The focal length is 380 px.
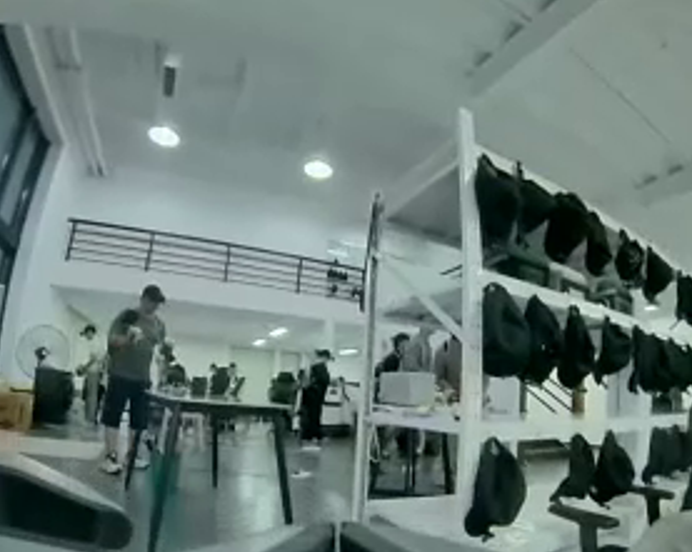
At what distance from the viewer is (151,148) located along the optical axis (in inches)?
233.97

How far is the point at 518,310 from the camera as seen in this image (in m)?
0.96

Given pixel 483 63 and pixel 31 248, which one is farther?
pixel 31 248

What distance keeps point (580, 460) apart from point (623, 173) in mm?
2740

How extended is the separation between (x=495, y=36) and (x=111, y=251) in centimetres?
640.0

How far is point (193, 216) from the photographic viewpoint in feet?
21.37

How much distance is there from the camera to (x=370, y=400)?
140.2 centimetres

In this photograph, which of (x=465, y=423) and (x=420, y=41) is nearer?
(x=465, y=423)

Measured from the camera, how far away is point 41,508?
0.486 feet

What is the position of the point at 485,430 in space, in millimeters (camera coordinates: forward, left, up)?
(886, -365, -393)

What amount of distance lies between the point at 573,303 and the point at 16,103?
637.3cm

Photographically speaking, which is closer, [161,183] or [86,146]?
[86,146]

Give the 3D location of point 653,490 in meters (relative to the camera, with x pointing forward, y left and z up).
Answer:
(1.145, -1.290, -0.842)

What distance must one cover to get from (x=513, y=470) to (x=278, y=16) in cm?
212.4

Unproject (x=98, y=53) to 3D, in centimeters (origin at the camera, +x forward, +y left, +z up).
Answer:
(398.5, 305.1, 289.3)

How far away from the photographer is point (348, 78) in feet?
6.47

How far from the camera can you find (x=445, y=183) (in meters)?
1.33

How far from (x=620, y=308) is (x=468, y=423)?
4.184 feet

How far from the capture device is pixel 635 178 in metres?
2.73

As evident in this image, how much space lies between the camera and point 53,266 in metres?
5.33

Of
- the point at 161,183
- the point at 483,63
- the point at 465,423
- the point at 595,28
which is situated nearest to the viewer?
the point at 465,423

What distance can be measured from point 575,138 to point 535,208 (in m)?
1.88

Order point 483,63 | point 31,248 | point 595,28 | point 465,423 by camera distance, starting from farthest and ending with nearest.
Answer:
1. point 31,248
2. point 483,63
3. point 595,28
4. point 465,423
